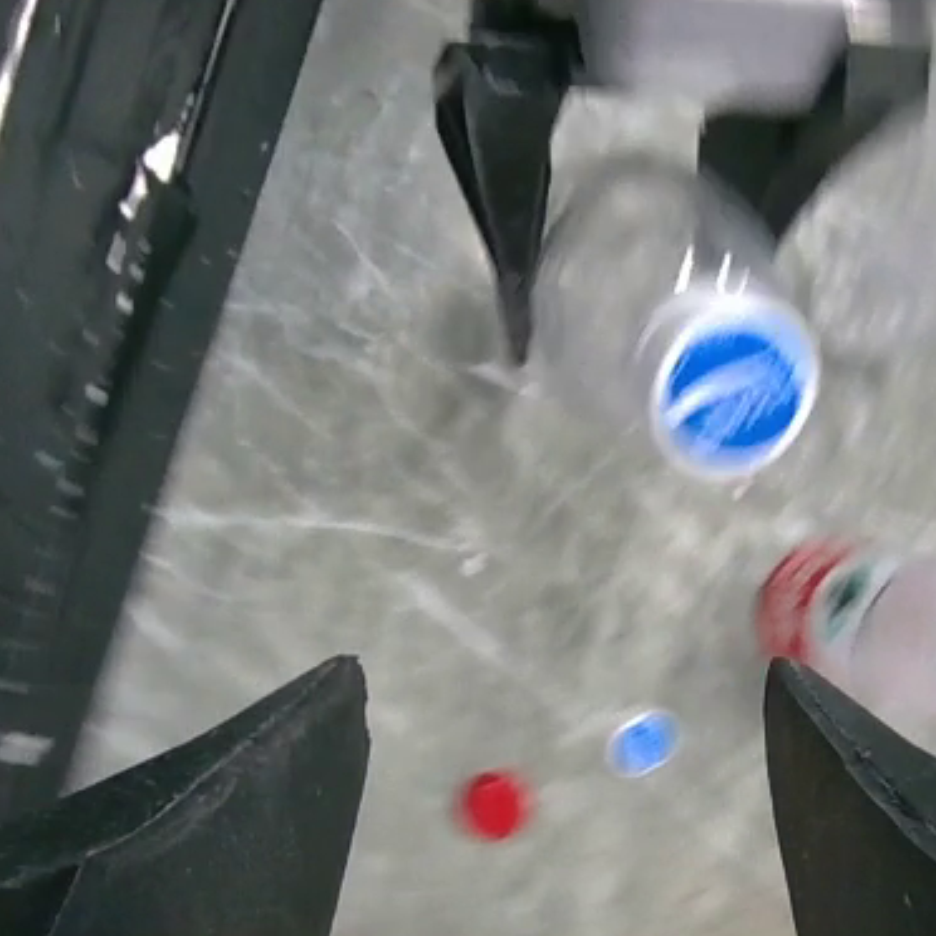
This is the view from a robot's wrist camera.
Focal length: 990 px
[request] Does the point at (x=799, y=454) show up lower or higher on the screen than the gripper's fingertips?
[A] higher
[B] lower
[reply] A
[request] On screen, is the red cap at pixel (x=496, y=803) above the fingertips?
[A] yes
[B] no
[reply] B
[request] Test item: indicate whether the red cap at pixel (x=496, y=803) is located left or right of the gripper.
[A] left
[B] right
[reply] A
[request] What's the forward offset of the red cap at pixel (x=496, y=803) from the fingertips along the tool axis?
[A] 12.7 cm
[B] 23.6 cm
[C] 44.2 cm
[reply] A
